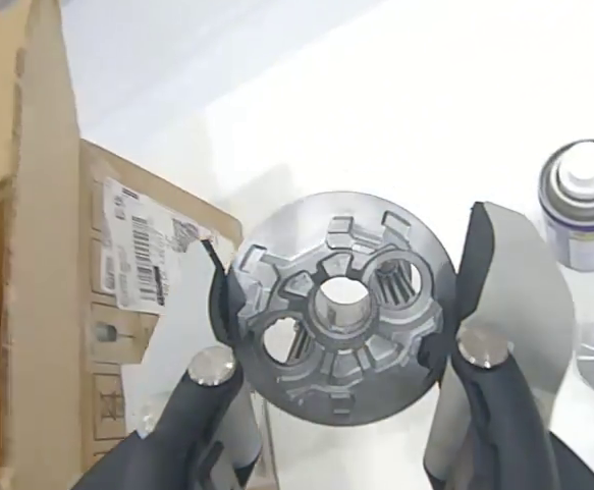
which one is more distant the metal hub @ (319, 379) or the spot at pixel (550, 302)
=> the metal hub @ (319, 379)
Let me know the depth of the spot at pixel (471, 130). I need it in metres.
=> approx. 0.341 m
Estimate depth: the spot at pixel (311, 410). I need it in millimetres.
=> approx. 115 mm
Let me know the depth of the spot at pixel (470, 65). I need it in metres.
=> approx. 0.354 m
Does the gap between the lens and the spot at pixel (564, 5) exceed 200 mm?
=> yes
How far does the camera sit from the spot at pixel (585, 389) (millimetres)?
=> approx. 270 mm
